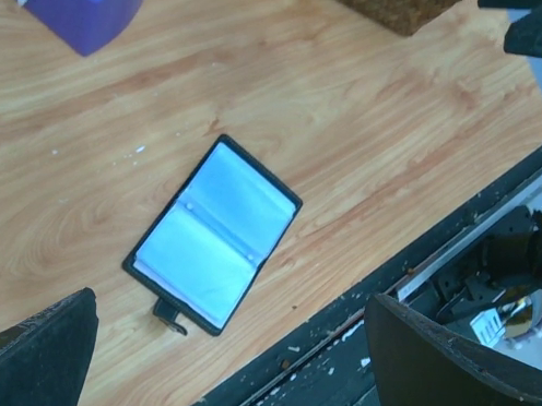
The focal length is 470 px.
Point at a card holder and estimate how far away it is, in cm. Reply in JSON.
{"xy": [216, 234], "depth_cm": 41.8}
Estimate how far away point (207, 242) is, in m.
0.41
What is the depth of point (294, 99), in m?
0.48
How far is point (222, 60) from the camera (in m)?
0.45
